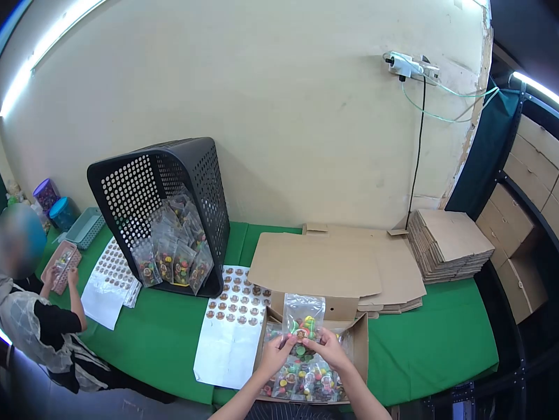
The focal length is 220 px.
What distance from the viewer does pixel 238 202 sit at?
0.994m

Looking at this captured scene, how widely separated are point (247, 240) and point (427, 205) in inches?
35.15

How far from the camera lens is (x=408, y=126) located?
652 mm

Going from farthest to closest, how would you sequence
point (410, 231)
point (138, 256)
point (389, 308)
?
point (410, 231) → point (138, 256) → point (389, 308)

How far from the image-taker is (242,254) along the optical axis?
2.948ft

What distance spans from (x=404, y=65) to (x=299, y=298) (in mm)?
729

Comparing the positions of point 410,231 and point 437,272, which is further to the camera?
point 410,231

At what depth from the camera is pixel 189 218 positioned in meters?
0.872

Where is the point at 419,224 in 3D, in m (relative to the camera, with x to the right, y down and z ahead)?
(0.660, 0.066, 0.852)

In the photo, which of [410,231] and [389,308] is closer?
[389,308]

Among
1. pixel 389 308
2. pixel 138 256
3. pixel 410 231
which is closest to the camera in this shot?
pixel 389 308

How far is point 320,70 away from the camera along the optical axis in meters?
0.620

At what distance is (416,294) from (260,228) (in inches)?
30.55

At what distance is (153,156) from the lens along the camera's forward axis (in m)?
0.809

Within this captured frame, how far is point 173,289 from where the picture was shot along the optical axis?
747 mm

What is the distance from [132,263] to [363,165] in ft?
3.361

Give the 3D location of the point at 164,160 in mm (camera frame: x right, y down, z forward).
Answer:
(-510, -220, 832)

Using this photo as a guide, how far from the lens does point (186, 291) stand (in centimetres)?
74.2

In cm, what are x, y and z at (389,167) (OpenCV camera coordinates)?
(44.4, -17.5, 77.6)

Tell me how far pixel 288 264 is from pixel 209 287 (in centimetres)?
30.9

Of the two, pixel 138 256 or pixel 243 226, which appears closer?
pixel 138 256

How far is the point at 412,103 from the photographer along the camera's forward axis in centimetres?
55.9

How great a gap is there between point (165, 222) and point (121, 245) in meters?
0.220
